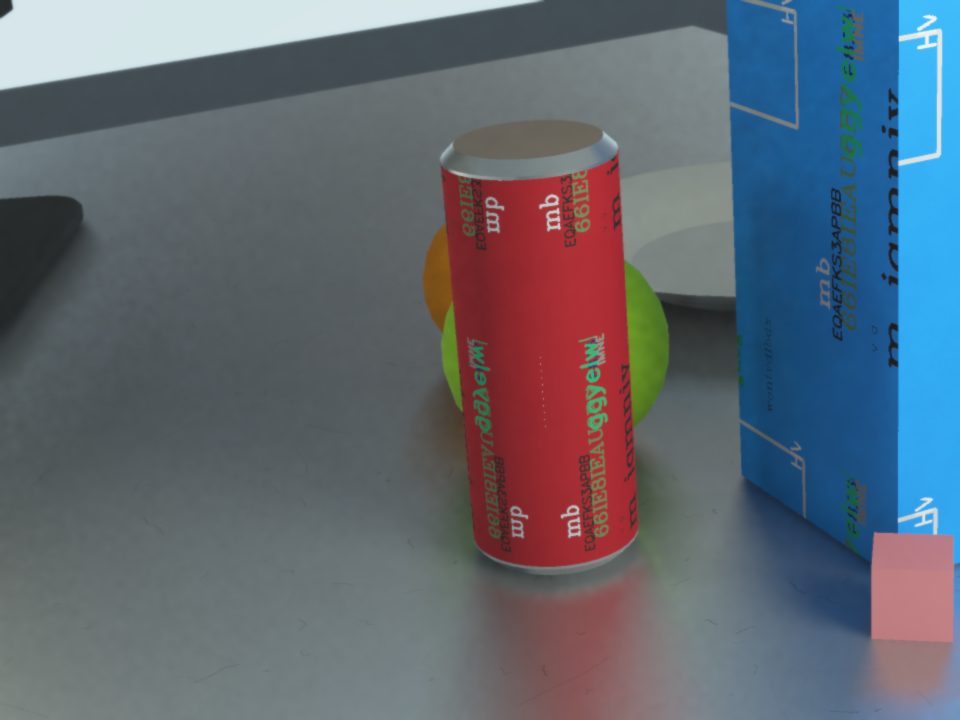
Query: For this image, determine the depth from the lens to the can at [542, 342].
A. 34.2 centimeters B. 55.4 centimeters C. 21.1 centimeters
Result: B
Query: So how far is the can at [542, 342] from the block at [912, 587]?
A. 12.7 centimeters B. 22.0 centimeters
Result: A
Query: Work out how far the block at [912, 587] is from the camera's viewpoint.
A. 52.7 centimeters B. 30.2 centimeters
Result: A
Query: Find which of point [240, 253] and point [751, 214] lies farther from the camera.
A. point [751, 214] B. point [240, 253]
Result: B
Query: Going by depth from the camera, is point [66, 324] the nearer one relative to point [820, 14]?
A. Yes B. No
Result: B
